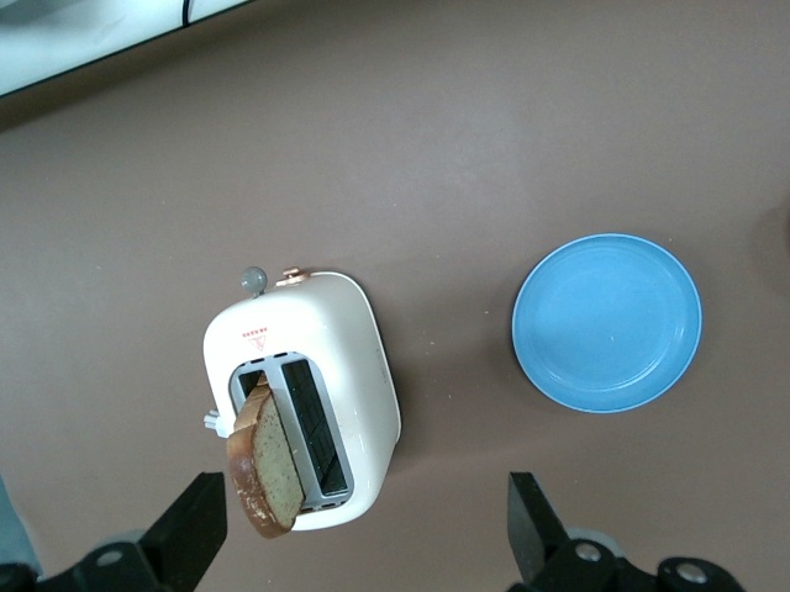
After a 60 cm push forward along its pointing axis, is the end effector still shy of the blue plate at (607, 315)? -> Nope
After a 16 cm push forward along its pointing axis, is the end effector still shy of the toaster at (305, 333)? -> Yep
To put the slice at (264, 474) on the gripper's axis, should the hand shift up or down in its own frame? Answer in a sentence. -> In the gripper frame, pointing straight at the slice at (264, 474) requires the gripper to move down.
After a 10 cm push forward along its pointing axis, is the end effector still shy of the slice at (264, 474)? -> Yep
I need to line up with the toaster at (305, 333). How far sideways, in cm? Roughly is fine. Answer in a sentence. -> To be in line with the toaster at (305, 333), the fingertips should slide 7 cm left.
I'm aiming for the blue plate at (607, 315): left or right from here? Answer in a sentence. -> Compared with the jaws, the blue plate at (607, 315) is off to the right.
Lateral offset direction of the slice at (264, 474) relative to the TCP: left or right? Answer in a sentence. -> Relative to the end effector, the slice at (264, 474) falls on the left.
